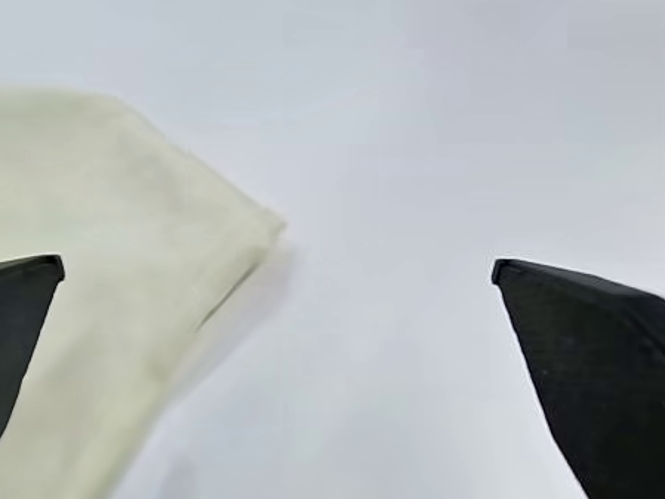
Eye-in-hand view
What's the z-distance of pixel [27, 129] from the camera? A rough figure will do. Say it as you would aloud.
Answer: twenty centimetres
what depth is pixel [58, 172] at
A rough figure will do. Say it as you would aloud.
Answer: eighteen centimetres
Which is nearest the camera out of pixel [572, 409] and pixel [58, 394]?
Answer: pixel [572, 409]
Given 9 centimetres, is pixel [125, 314] nearer the camera than that?
Answer: no
Give the depth of pixel [252, 270] relative to the camera. A rough figure will do. Say it as you would aloud.
Answer: sixteen centimetres
depth of pixel [529, 240]
A rough figure will do. Say it as you would aloud.
Answer: eighteen centimetres
How far from pixel [252, 270] is pixel [27, 129]? A rough figure will do. Say it as you would aloud.
Answer: fourteen centimetres
